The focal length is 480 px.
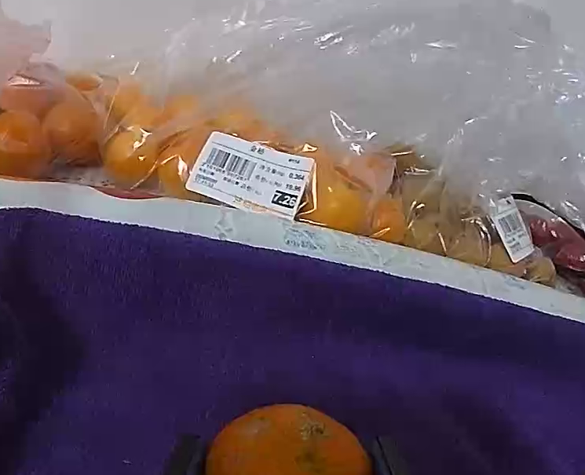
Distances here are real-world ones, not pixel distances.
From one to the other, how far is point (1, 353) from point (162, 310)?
0.06 metres

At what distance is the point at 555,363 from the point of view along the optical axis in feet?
0.68

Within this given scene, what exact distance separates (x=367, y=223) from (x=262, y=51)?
12.6 centimetres

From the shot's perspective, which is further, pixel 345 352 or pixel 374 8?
pixel 374 8

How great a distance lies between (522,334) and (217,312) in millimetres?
139

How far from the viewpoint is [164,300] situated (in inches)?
6.50

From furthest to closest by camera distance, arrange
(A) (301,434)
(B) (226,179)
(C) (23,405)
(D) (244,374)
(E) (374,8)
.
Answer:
(E) (374,8) → (B) (226,179) → (D) (244,374) → (C) (23,405) → (A) (301,434)

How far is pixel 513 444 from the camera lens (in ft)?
0.57

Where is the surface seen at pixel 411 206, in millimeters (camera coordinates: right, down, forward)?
(67, -19, 269)

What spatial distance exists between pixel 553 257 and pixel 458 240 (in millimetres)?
123

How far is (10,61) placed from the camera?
7.80 inches

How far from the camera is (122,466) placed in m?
0.12

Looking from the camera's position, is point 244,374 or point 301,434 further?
point 244,374

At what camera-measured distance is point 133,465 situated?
0.13 metres

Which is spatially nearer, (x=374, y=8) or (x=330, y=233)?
(x=330, y=233)

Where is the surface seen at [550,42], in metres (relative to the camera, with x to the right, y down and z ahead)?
(0.195, -0.159, 0.313)

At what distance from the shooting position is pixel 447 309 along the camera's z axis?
195 mm

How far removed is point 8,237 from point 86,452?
75 millimetres

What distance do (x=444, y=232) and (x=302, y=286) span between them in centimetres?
11.6

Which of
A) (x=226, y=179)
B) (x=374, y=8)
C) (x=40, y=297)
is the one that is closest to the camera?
(x=40, y=297)

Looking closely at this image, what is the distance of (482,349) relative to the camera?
0.20 m

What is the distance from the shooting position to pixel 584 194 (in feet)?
0.96

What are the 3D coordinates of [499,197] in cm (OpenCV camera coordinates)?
(12.4, -2.8, 27.4)
